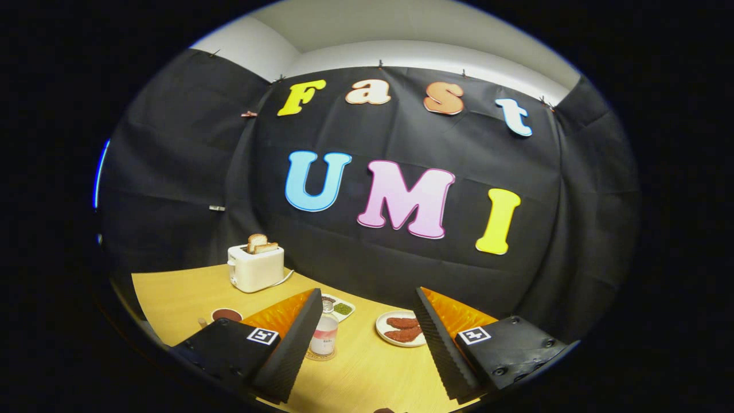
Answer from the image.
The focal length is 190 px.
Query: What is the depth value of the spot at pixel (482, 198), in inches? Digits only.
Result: 24.8
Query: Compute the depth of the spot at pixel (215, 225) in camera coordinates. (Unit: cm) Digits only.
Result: 94.0
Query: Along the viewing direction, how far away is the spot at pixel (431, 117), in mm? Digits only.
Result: 697
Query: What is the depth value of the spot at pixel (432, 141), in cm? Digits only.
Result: 68.9
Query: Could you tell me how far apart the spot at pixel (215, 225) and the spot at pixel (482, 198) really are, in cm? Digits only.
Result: 150.8
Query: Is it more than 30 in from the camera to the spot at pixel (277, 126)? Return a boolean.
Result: true
